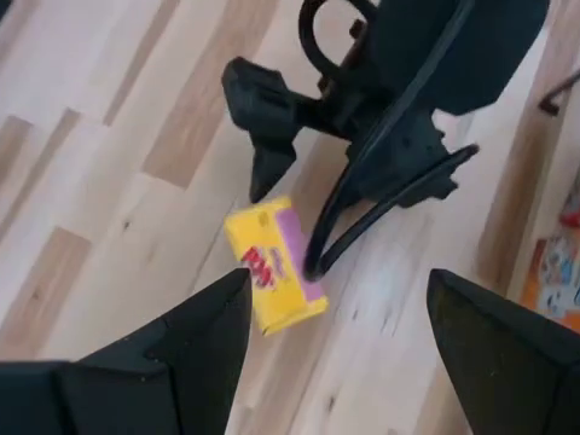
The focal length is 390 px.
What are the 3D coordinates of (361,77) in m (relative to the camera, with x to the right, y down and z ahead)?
(0.041, -0.079, 0.222)

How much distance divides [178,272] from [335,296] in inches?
5.34

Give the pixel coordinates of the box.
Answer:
(274,282)

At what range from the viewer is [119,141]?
357mm

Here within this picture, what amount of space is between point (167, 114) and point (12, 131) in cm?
13.7

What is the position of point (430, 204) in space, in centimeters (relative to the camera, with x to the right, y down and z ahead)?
(12.8, -1.1, 35.3)

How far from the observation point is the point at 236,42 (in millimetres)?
377

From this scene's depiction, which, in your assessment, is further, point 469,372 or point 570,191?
point 570,191

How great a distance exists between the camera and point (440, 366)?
32.8 centimetres

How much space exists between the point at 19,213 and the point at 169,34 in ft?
0.69

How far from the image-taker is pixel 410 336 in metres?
0.33

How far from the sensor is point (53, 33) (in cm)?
37.4

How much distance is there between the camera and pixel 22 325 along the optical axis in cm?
32.7

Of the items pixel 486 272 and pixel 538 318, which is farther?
pixel 486 272

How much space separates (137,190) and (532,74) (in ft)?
1.29

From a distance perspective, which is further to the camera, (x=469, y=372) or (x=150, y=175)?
(x=150, y=175)

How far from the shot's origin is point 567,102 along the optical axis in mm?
331

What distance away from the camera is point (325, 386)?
32.4cm
